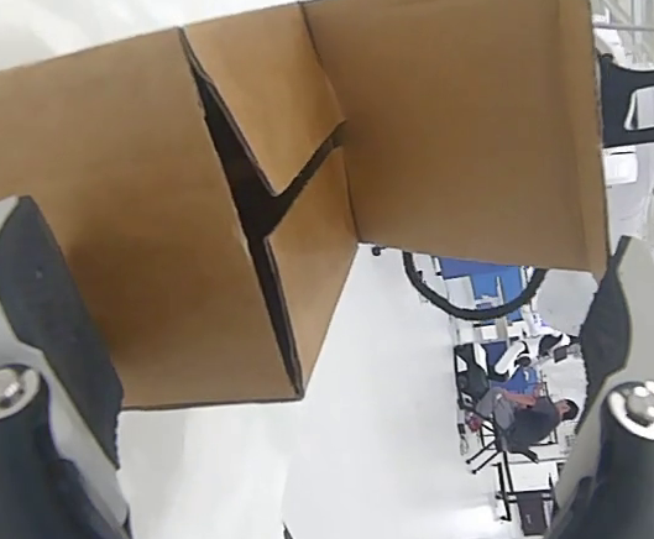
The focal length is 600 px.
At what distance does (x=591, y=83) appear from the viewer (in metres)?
0.133

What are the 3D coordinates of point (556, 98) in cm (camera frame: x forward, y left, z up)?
(13.9, -5.6, 4.2)

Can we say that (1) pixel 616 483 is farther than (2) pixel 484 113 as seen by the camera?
No

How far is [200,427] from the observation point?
0.249 meters

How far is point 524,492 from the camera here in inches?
214.15

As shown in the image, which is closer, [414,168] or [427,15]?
[427,15]

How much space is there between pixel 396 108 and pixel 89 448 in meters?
0.118

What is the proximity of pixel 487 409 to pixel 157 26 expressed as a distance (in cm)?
543.3

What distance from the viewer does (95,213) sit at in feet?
0.421

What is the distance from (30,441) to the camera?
2.91 inches

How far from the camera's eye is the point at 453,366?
17.966ft

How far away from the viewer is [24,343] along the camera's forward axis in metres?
0.082

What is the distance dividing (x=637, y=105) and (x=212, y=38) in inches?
8.94

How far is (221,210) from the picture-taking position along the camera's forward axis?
0.407 feet

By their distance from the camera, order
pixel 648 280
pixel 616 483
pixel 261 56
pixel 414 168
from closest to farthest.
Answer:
pixel 616 483, pixel 648 280, pixel 261 56, pixel 414 168

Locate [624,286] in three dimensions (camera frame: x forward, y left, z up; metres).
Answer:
(0.104, -0.053, -0.003)

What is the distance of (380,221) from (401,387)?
360.2 centimetres

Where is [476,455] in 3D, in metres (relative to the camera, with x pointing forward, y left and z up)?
(5.275, -1.311, -1.620)

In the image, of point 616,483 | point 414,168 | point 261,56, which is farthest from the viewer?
point 414,168

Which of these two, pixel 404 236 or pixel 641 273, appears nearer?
pixel 641 273

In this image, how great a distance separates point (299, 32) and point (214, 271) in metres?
0.074

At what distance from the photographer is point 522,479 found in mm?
5458

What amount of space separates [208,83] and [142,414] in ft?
0.455
